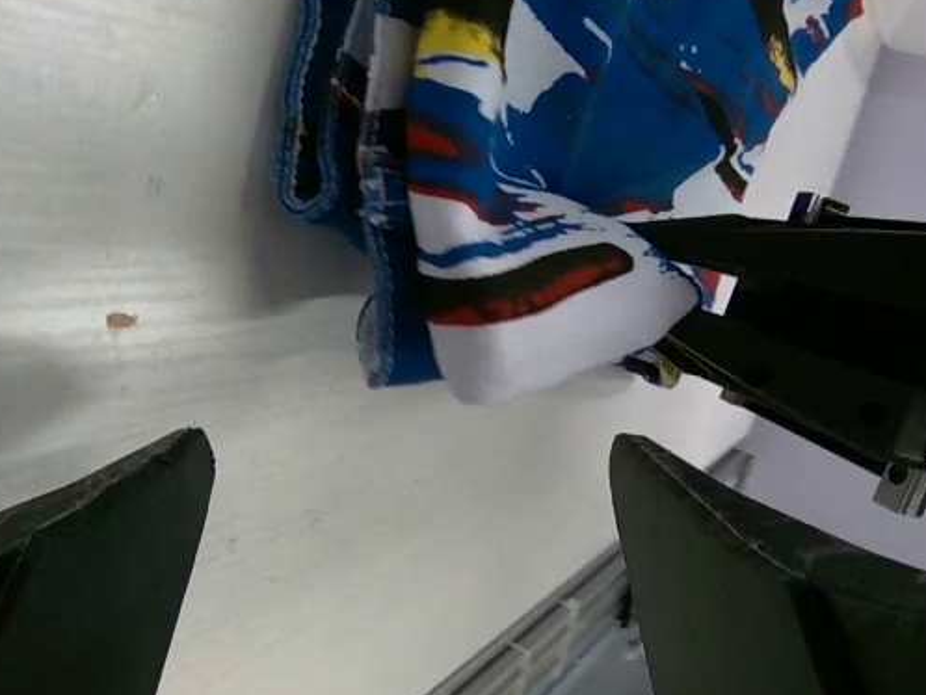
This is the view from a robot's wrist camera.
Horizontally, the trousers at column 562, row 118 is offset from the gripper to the right.
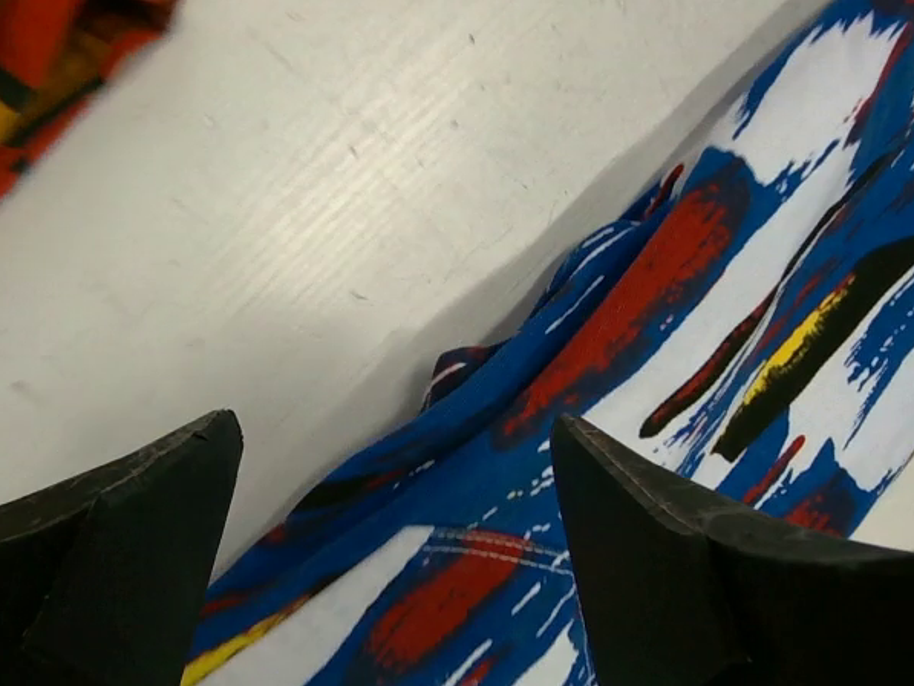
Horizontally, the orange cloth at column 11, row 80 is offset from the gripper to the left.
